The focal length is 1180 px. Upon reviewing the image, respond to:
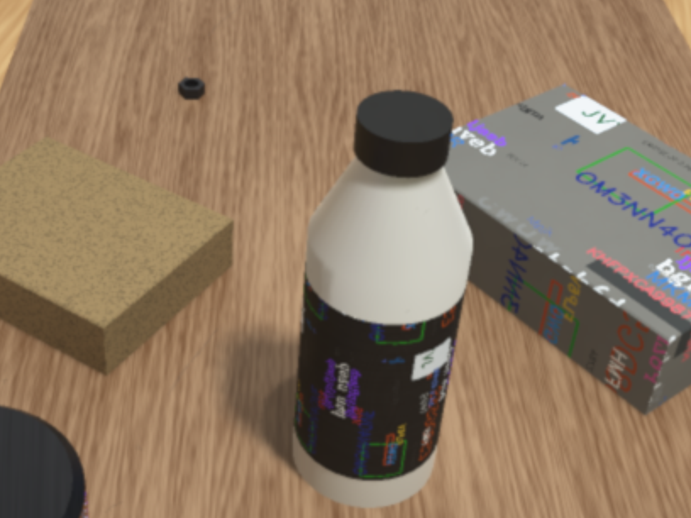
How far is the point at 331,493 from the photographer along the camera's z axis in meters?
0.44

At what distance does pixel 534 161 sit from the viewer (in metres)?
0.55

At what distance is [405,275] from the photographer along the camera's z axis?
370 mm

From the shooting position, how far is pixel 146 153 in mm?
603

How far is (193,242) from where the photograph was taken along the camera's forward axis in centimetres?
50.5

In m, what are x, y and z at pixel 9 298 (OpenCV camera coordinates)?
(-0.139, 0.016, 0.486)

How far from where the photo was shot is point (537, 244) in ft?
1.64

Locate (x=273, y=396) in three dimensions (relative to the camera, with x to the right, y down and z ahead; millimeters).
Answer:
(-29, 56, 477)

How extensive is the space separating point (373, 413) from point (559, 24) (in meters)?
0.42

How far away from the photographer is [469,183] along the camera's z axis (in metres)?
0.53

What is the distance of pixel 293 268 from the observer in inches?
21.28

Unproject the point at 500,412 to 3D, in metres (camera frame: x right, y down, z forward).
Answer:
(0.062, 0.062, 0.480)

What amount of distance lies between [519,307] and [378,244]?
0.554ft

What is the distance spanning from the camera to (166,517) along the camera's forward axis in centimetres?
42.6
